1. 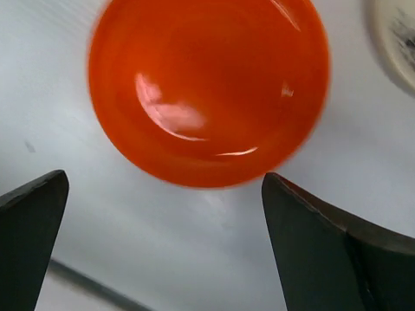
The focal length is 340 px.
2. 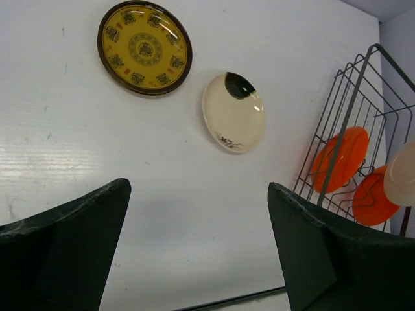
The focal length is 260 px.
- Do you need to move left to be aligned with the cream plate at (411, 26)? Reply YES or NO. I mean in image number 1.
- NO
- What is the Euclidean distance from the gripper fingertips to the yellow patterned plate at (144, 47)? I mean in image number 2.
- 345 millimeters
